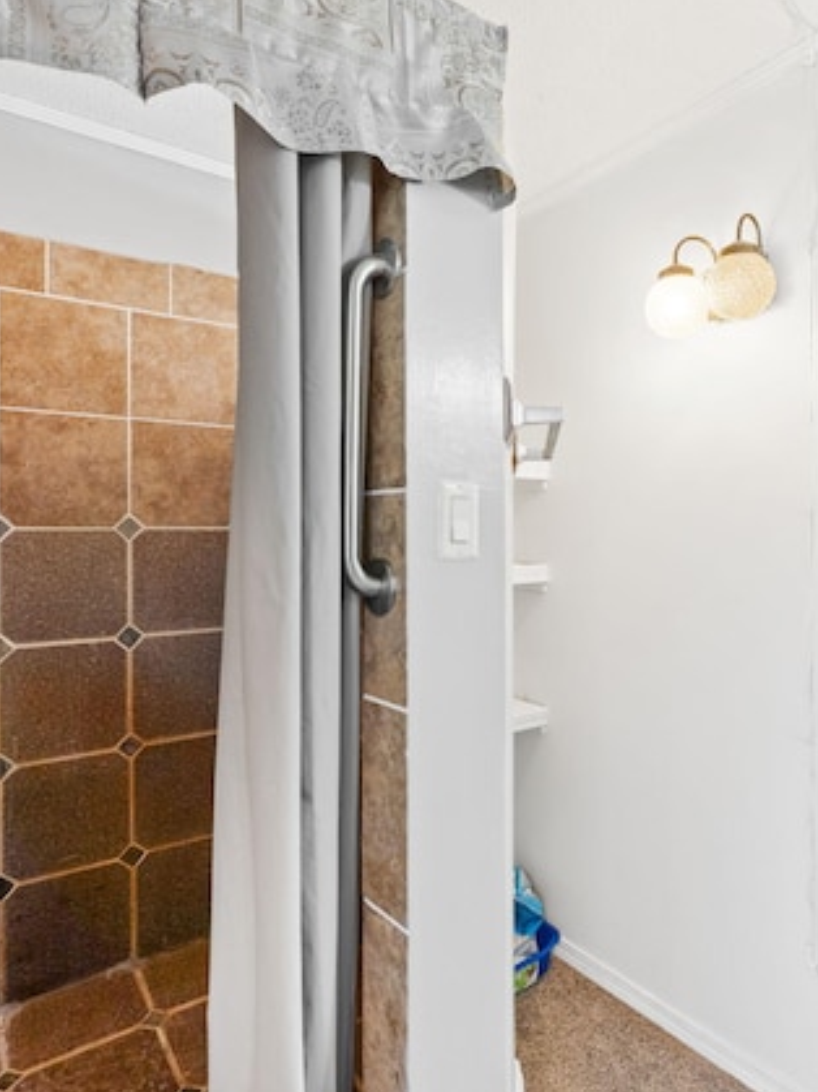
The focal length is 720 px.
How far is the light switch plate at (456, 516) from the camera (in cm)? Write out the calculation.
Edge pixels: (459, 481), (459, 560)
Physical size ≈ 11.7 cm
Size in the image = 560 − 481 = 79 px
Distance from the camera = focal length × physical size / size in the image = 720 × 11.7 / 79 = 106.6 cm
